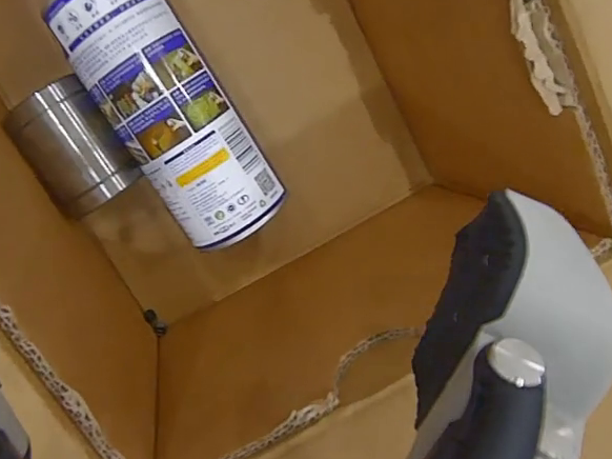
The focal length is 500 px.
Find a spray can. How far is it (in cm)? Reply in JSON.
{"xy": [108, 14], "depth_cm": 24.3}
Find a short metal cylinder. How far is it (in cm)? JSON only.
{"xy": [62, 133], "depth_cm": 26.9}
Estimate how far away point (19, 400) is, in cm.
17.8
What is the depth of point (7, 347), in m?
0.176
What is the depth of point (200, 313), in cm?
34.4
